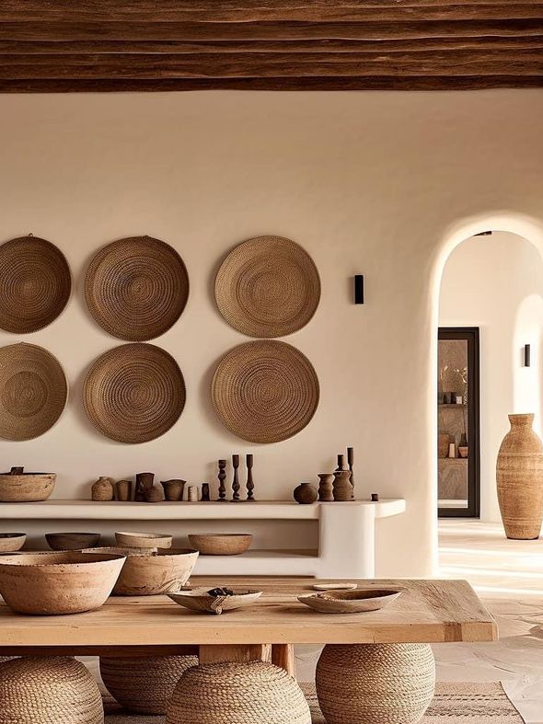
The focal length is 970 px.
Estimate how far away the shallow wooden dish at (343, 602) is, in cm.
281.2
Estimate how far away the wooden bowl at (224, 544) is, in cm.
550.4
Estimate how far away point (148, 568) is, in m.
3.041
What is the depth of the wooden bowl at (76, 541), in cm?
564.8
